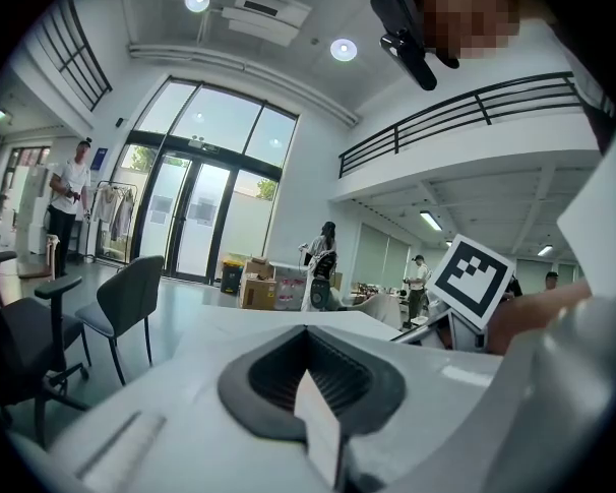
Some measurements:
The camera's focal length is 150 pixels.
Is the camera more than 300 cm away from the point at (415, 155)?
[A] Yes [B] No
[B] No
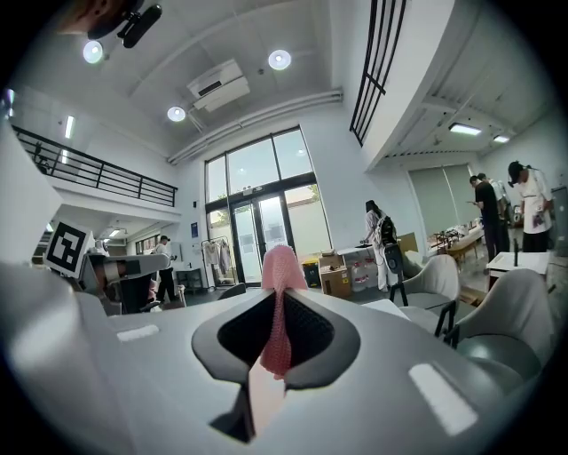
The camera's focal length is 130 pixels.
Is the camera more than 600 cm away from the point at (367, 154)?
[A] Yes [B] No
[B] No
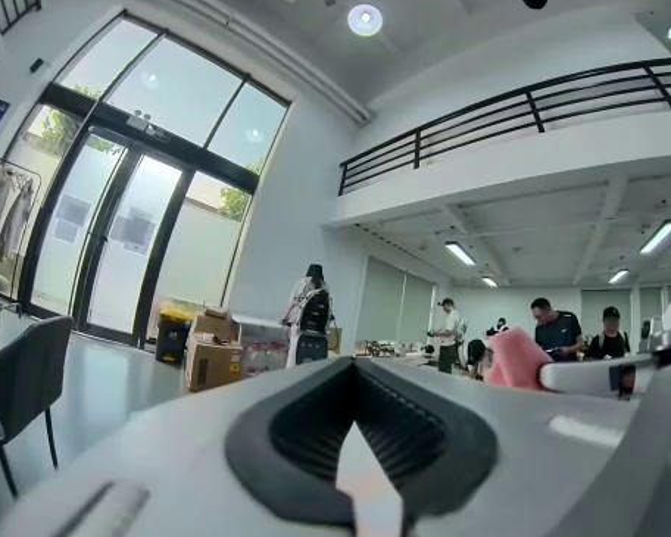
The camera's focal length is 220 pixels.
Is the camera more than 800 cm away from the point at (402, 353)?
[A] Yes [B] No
[B] No
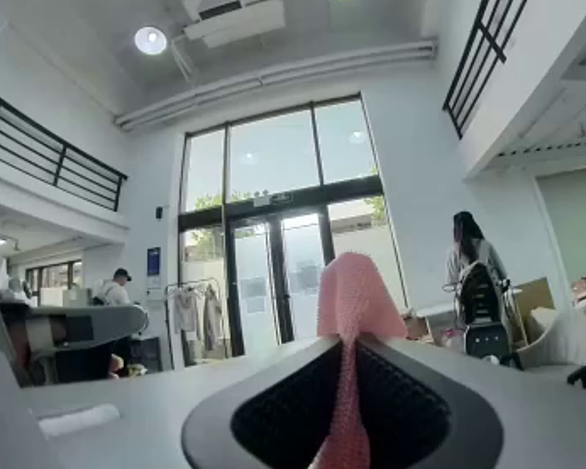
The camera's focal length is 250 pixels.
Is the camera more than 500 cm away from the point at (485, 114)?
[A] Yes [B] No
[B] No
